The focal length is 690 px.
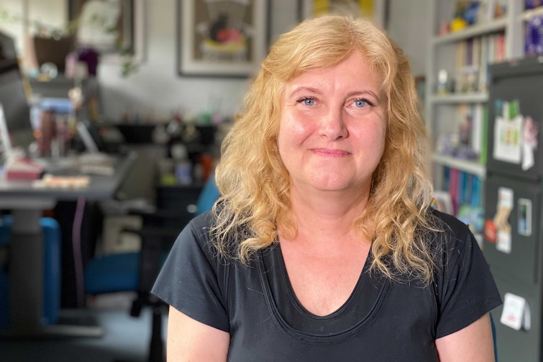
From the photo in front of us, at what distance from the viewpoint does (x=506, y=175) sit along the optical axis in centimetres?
264

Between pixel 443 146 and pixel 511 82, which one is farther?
pixel 443 146

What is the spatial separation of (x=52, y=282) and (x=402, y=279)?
278 cm

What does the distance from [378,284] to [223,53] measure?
15.6ft

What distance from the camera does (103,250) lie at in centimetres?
509

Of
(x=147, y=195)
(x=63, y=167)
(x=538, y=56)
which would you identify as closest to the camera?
(x=538, y=56)

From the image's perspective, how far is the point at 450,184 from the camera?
164 inches

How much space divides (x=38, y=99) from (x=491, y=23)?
2.95 metres

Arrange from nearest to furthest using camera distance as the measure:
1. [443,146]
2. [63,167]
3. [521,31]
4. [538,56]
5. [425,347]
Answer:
1. [425,347]
2. [538,56]
3. [521,31]
4. [63,167]
5. [443,146]

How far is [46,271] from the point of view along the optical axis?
3.63m

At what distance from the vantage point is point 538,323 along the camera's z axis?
7.79 ft

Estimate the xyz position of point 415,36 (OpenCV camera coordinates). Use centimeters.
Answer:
(111, -112, 532)

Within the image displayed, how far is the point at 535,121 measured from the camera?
7.90 ft

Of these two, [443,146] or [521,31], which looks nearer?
[521,31]

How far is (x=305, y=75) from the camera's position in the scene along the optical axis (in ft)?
4.22

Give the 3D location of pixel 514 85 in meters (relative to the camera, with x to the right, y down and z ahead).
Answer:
(0.91, -0.36, 2.58)

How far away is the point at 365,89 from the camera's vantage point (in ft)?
4.17

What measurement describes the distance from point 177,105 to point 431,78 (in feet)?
7.79

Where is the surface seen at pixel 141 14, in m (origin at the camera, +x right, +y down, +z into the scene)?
(-1.07, -1.36, 5.65)

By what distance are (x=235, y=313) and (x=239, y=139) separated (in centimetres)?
39

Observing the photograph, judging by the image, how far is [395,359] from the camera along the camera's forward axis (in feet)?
3.99

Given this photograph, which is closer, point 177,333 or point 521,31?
point 177,333

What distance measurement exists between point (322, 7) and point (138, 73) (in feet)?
5.39
